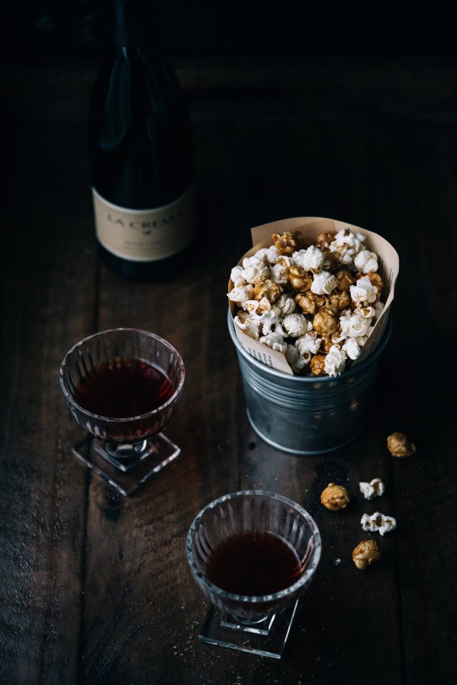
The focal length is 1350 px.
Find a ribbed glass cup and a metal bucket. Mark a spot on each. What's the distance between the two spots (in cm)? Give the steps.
Ribbed glass cup: pixel (257, 521), depth: about 91.5 cm
Metal bucket: pixel (306, 402), depth: about 92.3 cm
Difference in the image plane: about 8.8 cm
Depth difference = 92.3 - 91.5 = 0.8 cm
Straight-line distance = sqrt(difference in the image plane^2 + depth difference^2) = sqrt(8.8^2 + 0.8^2) = 8.8 cm
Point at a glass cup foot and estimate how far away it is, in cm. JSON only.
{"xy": [128, 461], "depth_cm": 98.6}
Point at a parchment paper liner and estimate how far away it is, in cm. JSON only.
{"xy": [312, 234], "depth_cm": 95.4}
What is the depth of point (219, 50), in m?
1.22
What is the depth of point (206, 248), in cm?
110.2
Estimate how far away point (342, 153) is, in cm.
116.3
